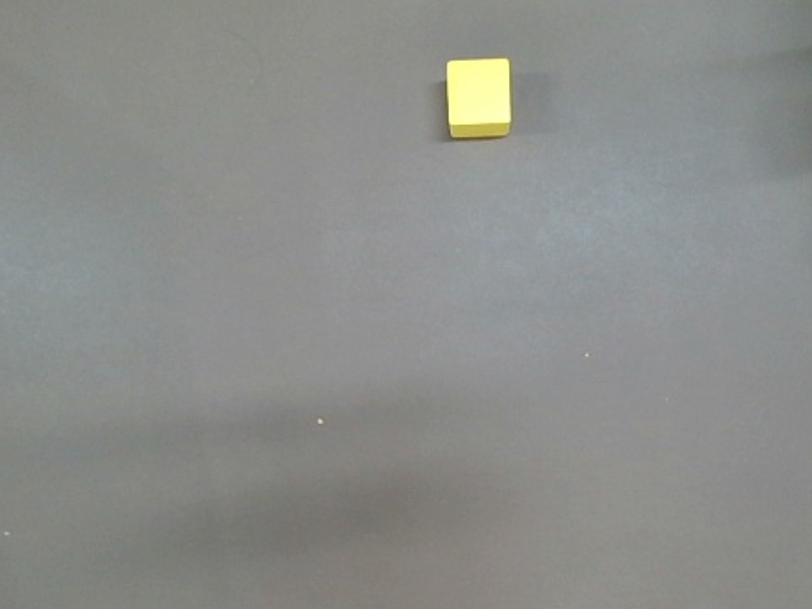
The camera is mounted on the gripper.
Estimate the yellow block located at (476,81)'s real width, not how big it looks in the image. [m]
approximately 0.05m
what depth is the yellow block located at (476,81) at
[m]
approximately 0.54m
